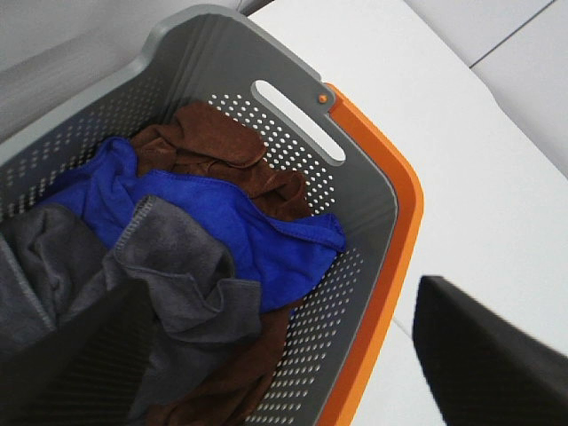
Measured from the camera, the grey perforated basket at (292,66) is 15 in away.
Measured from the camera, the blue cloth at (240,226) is 17 in away.
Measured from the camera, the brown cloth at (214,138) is 17 in away.
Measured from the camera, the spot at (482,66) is 37 in away.
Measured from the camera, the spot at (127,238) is 13 in away.
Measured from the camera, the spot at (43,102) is 17 in away.
